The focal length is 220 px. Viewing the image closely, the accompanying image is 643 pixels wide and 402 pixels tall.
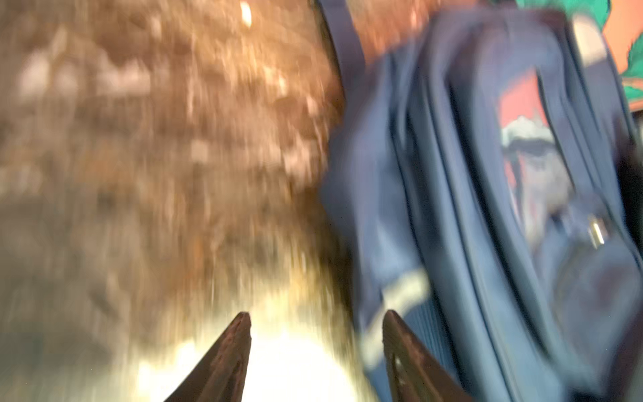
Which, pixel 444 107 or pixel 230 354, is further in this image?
pixel 444 107

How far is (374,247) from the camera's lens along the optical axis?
11.6 centimetres

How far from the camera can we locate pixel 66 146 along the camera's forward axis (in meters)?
0.094

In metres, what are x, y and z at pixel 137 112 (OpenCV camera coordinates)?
(-0.084, -0.037, 0.106)

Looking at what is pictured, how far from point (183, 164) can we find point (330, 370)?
0.474 feet

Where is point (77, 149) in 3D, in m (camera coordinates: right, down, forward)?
(-0.101, -0.018, 0.095)

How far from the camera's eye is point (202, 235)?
11.5cm

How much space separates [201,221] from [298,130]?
0.246ft

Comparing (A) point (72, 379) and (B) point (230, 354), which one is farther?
(A) point (72, 379)

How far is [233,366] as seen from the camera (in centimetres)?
6.8

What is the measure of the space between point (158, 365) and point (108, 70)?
0.420ft

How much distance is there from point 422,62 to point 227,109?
110mm

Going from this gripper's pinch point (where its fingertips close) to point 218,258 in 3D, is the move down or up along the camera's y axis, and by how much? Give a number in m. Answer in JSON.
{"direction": "up", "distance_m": 0.020}

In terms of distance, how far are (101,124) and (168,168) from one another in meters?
0.030

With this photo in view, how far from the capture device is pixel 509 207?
4.42 inches

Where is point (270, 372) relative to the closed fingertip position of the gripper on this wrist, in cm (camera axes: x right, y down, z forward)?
(-2.6, 4.2, 3.0)

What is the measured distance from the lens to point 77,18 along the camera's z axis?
9.8cm

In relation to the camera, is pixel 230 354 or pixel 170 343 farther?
pixel 170 343

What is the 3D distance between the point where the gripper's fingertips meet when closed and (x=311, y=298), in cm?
4.6

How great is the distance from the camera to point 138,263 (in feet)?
0.334

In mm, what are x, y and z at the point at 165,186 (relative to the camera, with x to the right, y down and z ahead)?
(-73, -4, 109)

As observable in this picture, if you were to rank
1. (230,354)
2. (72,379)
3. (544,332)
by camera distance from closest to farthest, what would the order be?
(230,354)
(72,379)
(544,332)

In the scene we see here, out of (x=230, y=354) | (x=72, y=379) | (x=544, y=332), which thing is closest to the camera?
(x=230, y=354)

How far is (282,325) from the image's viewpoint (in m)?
0.131

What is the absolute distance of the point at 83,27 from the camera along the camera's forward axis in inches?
3.88

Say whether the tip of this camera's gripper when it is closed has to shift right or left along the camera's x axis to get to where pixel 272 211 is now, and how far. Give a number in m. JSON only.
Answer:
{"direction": "left", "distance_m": 0.026}

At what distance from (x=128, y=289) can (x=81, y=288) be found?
0.051 ft
